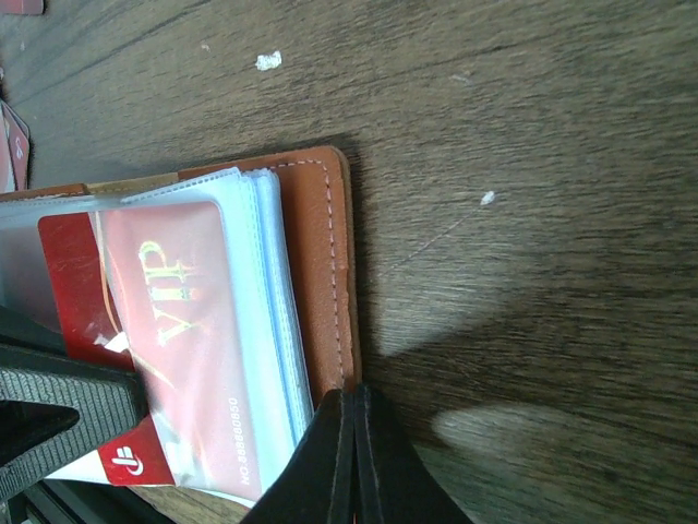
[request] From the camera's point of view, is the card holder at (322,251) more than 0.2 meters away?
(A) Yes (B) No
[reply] (B) No
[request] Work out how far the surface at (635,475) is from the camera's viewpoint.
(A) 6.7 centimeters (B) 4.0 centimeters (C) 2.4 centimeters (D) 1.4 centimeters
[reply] (A) 6.7 centimeters
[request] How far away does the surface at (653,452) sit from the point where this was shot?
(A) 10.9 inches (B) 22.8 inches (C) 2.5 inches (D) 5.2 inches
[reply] (C) 2.5 inches
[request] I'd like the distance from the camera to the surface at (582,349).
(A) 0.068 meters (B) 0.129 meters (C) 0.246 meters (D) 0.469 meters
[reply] (A) 0.068 meters
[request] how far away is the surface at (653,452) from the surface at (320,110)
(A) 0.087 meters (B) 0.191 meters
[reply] (A) 0.087 meters
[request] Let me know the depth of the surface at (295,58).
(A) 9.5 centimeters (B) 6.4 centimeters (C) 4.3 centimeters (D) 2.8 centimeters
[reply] (A) 9.5 centimeters
